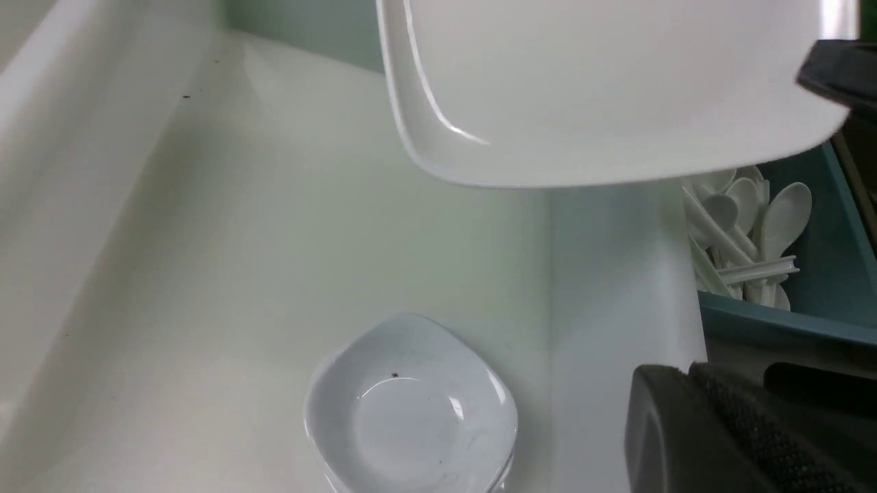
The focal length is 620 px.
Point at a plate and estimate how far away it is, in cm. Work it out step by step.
Location: (412, 411)
Endpoints: (305, 403), (514, 403)
Apparent size = 514 - 305 = 209 px
Physical size ≈ 14.2 cm
Depth = focal length · physical size / apparent size = 620 · 14.2 / 209 = 42.1 cm
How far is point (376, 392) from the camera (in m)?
0.428
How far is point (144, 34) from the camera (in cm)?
42.5
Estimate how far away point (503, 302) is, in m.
0.496
